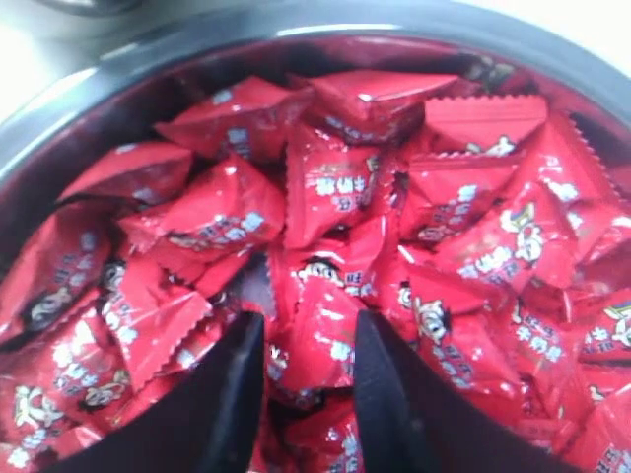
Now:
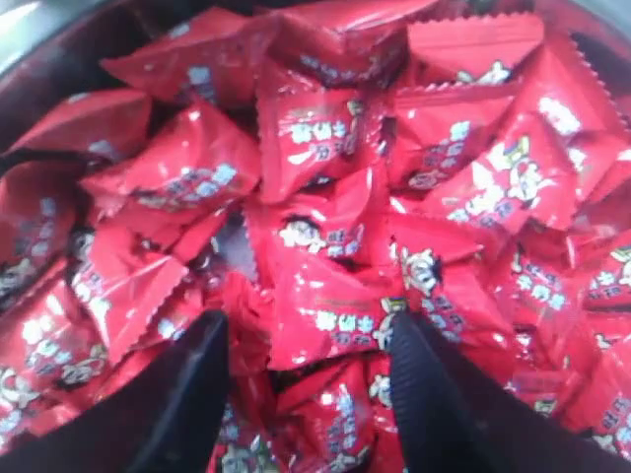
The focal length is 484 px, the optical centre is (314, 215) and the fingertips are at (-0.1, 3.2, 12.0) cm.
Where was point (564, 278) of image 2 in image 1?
[561, 331]
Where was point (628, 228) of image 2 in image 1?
[621, 287]
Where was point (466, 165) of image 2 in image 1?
[474, 224]
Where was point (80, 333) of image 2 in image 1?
[106, 358]
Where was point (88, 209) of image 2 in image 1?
[121, 244]
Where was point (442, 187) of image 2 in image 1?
[451, 243]
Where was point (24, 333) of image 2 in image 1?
[55, 356]
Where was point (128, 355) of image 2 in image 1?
[150, 381]
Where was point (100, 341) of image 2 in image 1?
[123, 367]
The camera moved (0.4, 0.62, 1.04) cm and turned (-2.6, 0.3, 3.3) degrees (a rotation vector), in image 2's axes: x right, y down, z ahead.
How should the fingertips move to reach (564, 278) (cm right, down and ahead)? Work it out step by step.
Same point in image 1: (561, 331)
Lens distortion: small
Corrected for the turn = (561, 331) rotated by (2.6, -0.3, -3.3) degrees = (561, 294)
Shift in y = 294 - 278 = 16 px
Pixels from centre = 294 - 215 = 79 px
Depth = (focal length * move down - pixels from centre * move ahead) / shift = (484 * 0.62 - 79 * 1.04) / 16 = (300.08 - 82.16) / 16 = 217.92 / 16 = 13.6 cm
Right of the camera = (x - centre x) * depth / focal length = (564 - 314) * 13.6 / 484 = 7.0 cm
Down from the camera = (y - centre y) * depth / focal length = (278 - 215) * 13.6 / 484 = 1.8 cm
From the fingertips = (right, down, depth) - fingertips = (7.0, 1.8, 13.6) - (-0.1, 3.2, 12.0) = (7.1, -1.4, 1.6) cm
Between the fingers? no
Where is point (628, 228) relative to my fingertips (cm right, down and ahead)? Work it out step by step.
Same point in image 1: (621, 287)
Lens distortion: small
Corrected for the turn = (621, 287) rotated by (2.6, -0.3, -3.3) degrees = (619, 247)
Shift in y = 247 - 228 = 19 px
Pixels from centre = 247 - 215 = 32 px
Depth = (focal length * move down - pixels from centre * move ahead) / shift = (484 * 0.62 - 32 * 1.04) / 19 = (300.08 - 33.28) / 19 = 266.8 / 19 = 14.0 cm
Right of the camera = (x - centre x) * depth / focal length = (628 - 314) * 14.0 / 484 = 9.1 cm
Down from the camera = (y - centre y) * depth / focal length = (228 - 215) * 14.0 / 484 = 0.4 cm
From the fingertips = (right, down, depth) - fingertips = (9.1, 0.4, 14.0) - (-0.1, 3.2, 12.0) = (9.2, -2.8, 2.0) cm
Between the fingers? no
